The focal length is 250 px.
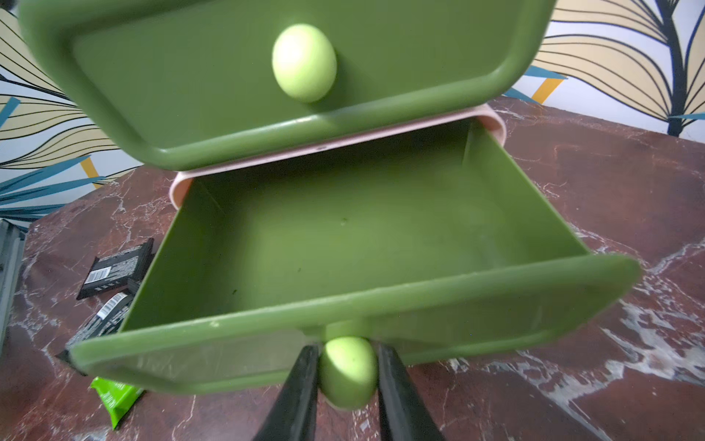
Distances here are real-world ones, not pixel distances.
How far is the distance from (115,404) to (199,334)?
21.1 cm

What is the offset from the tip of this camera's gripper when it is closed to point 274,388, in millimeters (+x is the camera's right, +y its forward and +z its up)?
(-57, 101, -76)

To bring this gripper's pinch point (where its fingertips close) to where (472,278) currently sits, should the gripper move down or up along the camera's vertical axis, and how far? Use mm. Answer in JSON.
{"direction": "up", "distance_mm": 34}

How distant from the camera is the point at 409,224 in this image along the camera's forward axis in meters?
0.146

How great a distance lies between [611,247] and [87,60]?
0.370 m

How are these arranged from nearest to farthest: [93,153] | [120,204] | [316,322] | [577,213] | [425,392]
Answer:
[316,322] → [425,392] → [577,213] → [120,204] → [93,153]

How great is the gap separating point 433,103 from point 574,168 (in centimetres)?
28.2

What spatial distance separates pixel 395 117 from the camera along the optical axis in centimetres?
11.8

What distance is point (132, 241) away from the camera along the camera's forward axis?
340 millimetres

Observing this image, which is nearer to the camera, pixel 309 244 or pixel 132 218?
pixel 309 244

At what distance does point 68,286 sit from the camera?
12.12 inches

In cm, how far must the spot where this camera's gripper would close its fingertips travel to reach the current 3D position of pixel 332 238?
6.9

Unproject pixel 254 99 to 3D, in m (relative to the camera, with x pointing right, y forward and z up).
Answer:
(-0.040, 0.109, 0.048)

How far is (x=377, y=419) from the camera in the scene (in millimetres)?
173

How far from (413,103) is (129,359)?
0.143m

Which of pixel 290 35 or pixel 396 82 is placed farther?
pixel 396 82

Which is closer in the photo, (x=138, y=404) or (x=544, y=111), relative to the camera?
(x=138, y=404)

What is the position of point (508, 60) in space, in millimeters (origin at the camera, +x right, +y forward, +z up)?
(70, 106, 63)

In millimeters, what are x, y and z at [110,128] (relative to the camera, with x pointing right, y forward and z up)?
(-107, 112, 37)

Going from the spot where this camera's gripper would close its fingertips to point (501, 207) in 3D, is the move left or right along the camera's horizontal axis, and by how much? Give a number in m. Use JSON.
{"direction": "right", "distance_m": 0.082}

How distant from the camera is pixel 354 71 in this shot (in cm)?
10.4

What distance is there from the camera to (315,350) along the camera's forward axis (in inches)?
3.56

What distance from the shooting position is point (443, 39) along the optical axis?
9.9 centimetres

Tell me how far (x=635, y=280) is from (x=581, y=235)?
0.217m

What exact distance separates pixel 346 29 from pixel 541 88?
423 mm

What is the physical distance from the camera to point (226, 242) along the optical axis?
0.540ft

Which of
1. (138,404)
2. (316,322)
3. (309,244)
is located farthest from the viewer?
(138,404)
